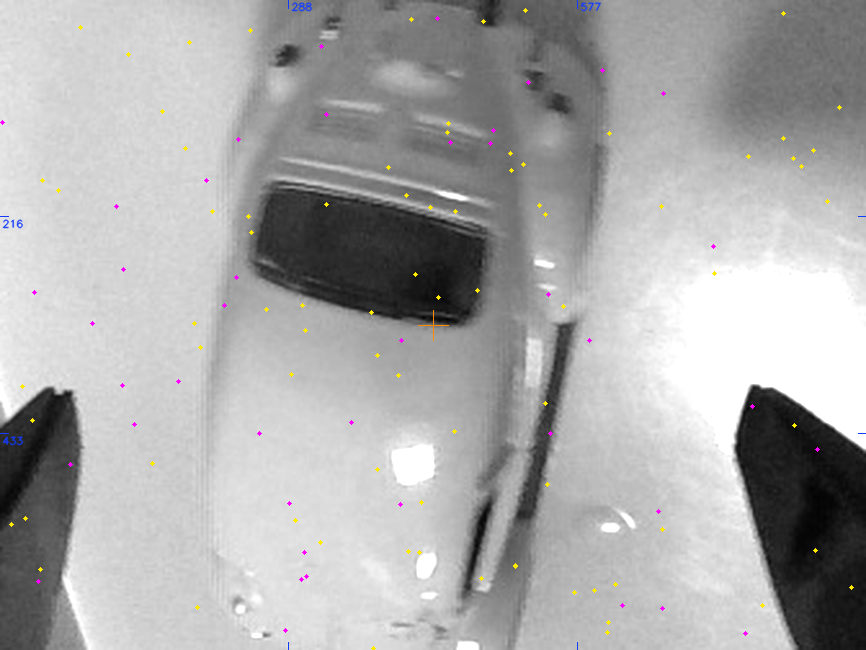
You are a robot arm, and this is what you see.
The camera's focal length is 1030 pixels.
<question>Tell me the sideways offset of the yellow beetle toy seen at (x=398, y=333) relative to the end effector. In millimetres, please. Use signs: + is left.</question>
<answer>-2</answer>
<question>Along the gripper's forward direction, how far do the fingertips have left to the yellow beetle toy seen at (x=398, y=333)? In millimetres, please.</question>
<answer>12</answer>
